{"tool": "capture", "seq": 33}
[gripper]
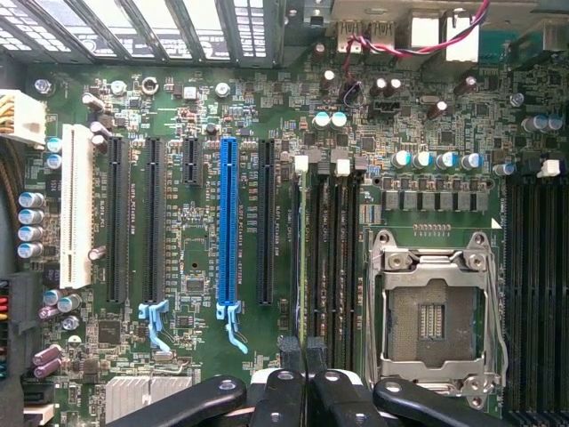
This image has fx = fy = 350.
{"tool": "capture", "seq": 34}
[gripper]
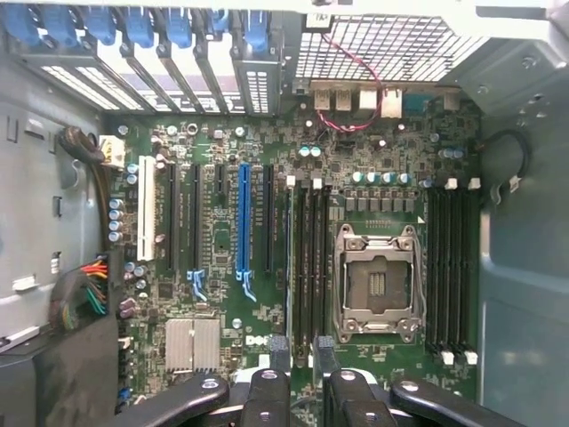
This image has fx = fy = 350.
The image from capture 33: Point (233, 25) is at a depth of 157 millimeters.
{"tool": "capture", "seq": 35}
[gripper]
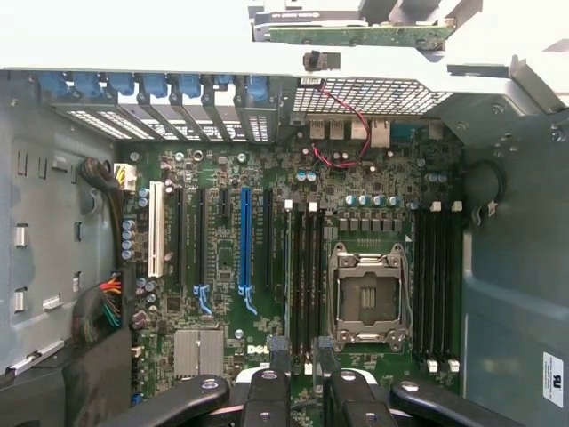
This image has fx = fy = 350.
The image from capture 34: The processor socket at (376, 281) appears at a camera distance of 307 millimeters.
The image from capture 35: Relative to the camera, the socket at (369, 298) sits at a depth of 334 millimeters.
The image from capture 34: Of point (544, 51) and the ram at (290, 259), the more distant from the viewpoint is the ram at (290, 259).
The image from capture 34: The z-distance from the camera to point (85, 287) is 256 millimeters.
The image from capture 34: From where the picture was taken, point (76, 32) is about 189 millimeters away.
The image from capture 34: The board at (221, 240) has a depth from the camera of 306 millimeters.
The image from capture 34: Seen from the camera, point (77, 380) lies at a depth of 222 millimeters.
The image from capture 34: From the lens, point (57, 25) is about 182 millimeters away.
